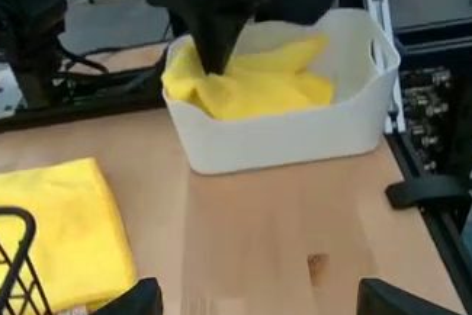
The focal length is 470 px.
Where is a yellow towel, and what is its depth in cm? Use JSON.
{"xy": [266, 84], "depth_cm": 39.0}
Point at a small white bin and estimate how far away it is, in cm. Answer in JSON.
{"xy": [337, 129], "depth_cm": 40.3}
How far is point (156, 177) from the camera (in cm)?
45.6
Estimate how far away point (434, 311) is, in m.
0.086
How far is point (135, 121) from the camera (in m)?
0.537
